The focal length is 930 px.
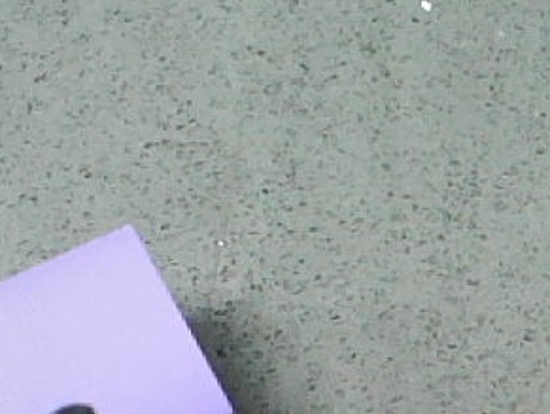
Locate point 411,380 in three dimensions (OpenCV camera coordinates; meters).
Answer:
(0.042, 0.053, 0.282)

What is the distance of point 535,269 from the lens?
0.985 feet

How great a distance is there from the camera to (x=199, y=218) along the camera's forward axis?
0.318 metres

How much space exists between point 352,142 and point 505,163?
0.181 feet

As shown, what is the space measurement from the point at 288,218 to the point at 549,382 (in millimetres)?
101

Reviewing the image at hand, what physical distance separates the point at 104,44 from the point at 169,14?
0.090 feet

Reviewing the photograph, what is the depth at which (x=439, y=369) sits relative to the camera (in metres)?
0.284

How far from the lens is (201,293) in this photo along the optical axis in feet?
0.993

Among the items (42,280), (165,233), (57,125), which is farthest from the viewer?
(57,125)

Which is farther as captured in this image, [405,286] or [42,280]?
[405,286]

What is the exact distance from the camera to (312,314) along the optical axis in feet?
0.972

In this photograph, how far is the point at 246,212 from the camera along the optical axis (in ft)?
1.043

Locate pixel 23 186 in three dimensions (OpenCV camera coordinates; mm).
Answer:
(-84, -7, 328)

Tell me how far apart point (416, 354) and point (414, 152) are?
0.255ft

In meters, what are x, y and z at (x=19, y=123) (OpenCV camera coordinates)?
(-0.089, -0.029, 0.343)

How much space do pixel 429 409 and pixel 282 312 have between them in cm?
5.6

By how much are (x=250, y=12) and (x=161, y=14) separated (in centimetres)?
3.4

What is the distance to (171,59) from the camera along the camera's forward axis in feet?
1.169

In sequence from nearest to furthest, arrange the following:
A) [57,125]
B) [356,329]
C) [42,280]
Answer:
[42,280]
[356,329]
[57,125]

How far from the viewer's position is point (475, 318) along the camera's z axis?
0.292 meters

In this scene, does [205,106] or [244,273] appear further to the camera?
[205,106]

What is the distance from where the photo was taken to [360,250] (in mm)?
308

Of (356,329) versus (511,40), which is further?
(511,40)
